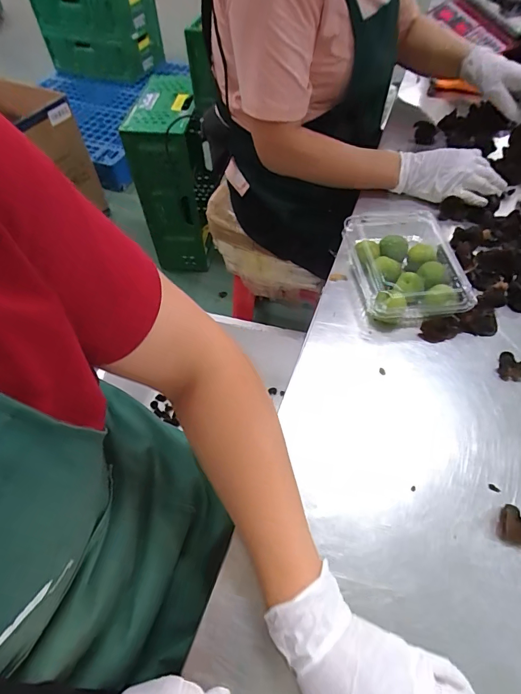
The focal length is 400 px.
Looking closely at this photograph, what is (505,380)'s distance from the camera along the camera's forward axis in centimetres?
46.5

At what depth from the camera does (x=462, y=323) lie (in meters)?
0.50

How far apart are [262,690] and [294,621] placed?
0.233ft

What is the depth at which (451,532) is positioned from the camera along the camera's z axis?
37.4 cm

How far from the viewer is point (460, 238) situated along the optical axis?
575 mm

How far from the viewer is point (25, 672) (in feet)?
0.94

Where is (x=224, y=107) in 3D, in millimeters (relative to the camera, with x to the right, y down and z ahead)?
(-68, -454, 764)

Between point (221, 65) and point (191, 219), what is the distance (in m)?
0.98

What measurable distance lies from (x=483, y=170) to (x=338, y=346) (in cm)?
39.6

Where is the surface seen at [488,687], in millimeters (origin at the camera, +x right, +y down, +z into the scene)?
(176, 263, 311)

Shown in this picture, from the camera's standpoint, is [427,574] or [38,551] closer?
[38,551]

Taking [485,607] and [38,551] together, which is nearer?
[38,551]

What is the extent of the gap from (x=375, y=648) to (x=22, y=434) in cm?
28.0

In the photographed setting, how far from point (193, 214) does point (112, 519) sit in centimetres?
145.9

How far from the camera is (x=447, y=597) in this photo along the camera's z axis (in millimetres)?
345

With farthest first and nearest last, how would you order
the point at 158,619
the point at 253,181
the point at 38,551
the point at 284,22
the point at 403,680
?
the point at 253,181 → the point at 284,22 → the point at 158,619 → the point at 403,680 → the point at 38,551

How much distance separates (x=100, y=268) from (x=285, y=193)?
2.175 feet

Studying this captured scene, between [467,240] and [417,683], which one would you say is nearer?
[417,683]

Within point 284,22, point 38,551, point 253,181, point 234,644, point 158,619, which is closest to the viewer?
point 38,551

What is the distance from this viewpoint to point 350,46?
0.61 metres

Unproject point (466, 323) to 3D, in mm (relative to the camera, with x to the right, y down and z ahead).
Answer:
(254, -28, 496)

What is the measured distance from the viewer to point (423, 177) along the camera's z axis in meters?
0.63

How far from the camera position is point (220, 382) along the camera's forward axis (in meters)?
0.30
